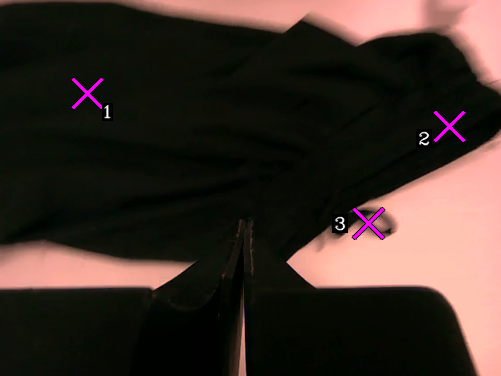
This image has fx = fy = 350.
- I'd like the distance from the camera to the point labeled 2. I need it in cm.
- 25.7 cm.
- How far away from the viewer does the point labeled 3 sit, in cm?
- 29.4 cm.
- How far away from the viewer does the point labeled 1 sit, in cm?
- 33.7 cm.
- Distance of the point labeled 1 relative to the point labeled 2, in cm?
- 32.1 cm.
